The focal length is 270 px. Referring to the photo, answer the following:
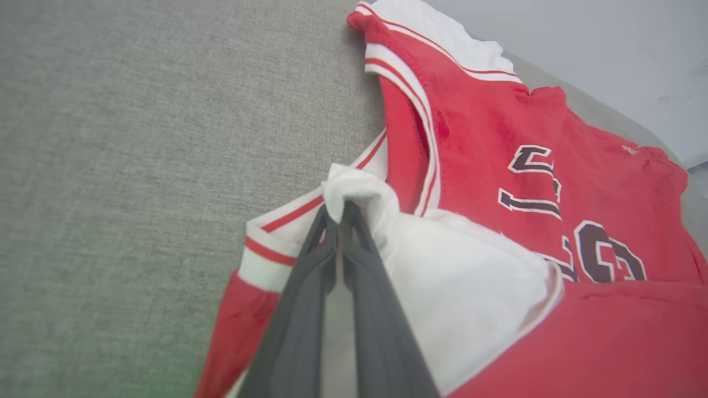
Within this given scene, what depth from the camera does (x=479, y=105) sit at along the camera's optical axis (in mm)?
208

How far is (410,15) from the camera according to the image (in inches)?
9.82

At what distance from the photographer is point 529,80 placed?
0.295 m

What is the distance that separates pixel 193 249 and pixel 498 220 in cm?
15.8

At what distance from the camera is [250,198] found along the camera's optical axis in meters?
0.117

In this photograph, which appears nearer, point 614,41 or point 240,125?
point 240,125

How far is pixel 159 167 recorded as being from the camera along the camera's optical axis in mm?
110

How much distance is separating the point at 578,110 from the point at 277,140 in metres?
0.346

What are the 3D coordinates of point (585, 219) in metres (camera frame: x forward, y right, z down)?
(0.199, 0.174, 0.022)

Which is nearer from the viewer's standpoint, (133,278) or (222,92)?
(133,278)

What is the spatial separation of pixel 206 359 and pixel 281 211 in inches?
2.31

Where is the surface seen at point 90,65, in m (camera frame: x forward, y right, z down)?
(0.119, -0.121, -0.058)

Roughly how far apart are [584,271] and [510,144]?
3.79 inches

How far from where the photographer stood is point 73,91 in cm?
11.1

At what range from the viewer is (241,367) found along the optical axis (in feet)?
0.288

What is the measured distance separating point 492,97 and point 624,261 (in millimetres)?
159

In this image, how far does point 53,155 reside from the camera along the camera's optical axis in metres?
0.098

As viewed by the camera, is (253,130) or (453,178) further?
(453,178)

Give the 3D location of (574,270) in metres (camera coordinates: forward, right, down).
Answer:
(0.157, 0.132, 0.048)

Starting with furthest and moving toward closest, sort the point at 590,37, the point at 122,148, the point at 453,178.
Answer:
the point at 590,37 → the point at 453,178 → the point at 122,148

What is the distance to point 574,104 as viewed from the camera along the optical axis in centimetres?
31.0

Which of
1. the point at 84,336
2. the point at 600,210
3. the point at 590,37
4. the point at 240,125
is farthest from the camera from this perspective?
the point at 590,37

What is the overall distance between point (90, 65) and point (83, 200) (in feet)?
0.230
